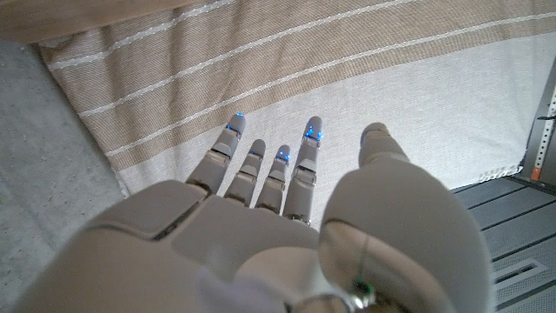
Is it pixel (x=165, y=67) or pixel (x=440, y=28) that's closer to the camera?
Pixel (x=165, y=67)

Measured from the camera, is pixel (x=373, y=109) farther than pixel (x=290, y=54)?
Yes

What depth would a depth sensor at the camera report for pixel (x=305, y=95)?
Approx. 624 mm

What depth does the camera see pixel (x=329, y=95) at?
Approx. 637 mm

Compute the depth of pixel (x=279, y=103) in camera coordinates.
Approx. 620 mm

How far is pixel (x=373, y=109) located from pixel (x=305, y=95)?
Approx. 255 mm

